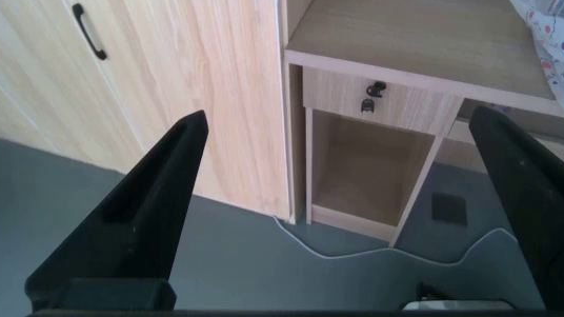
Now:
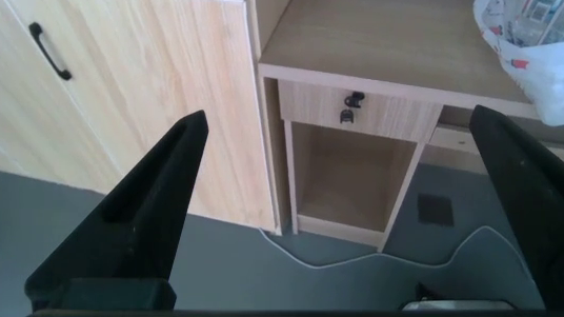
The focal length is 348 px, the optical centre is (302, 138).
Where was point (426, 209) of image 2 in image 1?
[440, 207]
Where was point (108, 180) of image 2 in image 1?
[132, 161]
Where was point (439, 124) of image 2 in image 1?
[458, 118]
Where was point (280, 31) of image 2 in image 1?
[307, 20]
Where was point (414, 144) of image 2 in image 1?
[432, 137]
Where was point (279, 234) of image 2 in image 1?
[293, 223]
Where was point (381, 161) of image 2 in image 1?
[397, 157]
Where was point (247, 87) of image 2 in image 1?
[273, 73]
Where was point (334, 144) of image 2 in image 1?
[351, 138]
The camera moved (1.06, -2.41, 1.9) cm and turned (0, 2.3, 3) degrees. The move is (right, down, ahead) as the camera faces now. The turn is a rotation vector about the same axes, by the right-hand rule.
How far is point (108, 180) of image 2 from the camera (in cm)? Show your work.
In image 1: (132, 161)
Lens distortion: small
Corrected for the turn = (132, 161) rotated by (0, -2.3, -3) degrees = (116, 171)
Disparity in y = 171 - 180 = -9 px, too small to triangulate
Depth ~ 97.2 cm
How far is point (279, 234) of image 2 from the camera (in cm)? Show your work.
In image 1: (293, 223)
Lens distortion: small
Corrected for the turn = (293, 223) rotated by (0, -2.3, -3) degrees = (283, 224)
Disparity in y = 224 - 234 = -10 px
Pixels from centre = 224 - 138 = 86 px
Depth = (focal length * move down - pixels from centre * move ahead) / disparity = (348 * (-2.41) - 86 * 1.9) / (-10) = (-838.68 - 163.4) / (-10) = -1002.08 / (-10) = 100.2 cm
